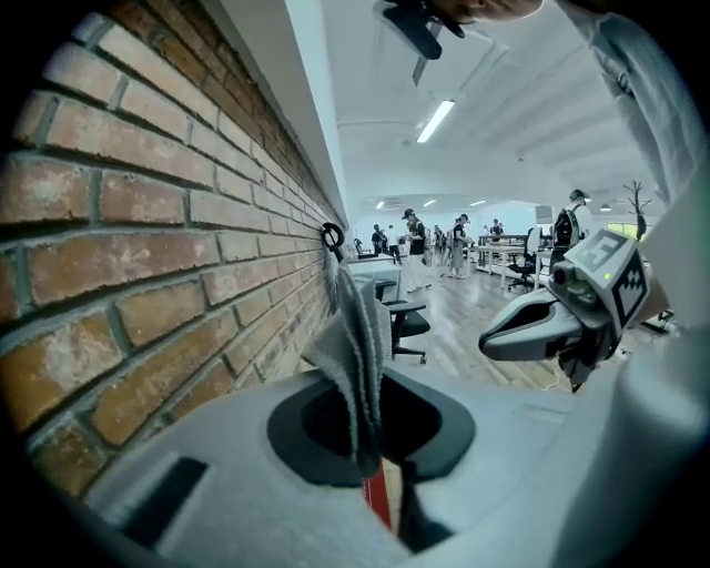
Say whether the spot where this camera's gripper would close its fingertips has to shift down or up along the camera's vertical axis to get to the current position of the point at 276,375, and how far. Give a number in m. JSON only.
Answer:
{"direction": "down", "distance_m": 0.165}

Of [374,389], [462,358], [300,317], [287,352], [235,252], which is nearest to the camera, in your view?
[374,389]

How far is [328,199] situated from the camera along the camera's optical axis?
4.669ft

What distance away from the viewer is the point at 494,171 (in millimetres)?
2978

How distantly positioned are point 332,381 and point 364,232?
15.680ft

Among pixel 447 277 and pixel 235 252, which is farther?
pixel 447 277

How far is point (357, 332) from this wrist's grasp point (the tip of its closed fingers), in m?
0.040

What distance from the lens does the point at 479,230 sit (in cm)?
412.8

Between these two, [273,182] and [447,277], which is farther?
[447,277]

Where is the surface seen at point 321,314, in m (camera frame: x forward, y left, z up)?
(0.841, 0.196, -0.175)

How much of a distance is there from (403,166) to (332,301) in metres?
3.470

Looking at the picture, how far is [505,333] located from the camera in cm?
13.9

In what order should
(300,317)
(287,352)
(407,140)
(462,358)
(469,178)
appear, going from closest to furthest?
(287,352) → (300,317) → (462,358) → (407,140) → (469,178)

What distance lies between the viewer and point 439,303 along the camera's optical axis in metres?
2.503

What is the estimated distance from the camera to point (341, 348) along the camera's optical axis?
8.4 centimetres

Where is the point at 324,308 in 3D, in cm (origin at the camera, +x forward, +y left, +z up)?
(93.2, 19.7, -16.1)

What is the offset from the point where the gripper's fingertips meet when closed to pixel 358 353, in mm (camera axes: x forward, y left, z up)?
(-31, 8, 17)

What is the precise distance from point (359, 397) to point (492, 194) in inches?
202.89

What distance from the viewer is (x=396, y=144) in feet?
9.505

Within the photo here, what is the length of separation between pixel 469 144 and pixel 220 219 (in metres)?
4.772

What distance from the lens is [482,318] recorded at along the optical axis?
1838mm

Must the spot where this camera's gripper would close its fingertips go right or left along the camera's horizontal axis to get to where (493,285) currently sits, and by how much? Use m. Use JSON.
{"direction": "right", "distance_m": 2.774}

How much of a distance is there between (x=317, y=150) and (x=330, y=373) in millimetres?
826

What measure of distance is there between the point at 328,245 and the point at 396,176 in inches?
124.73

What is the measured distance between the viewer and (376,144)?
2907 millimetres

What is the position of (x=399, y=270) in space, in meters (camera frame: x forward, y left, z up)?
(1.539, -0.383, 0.100)
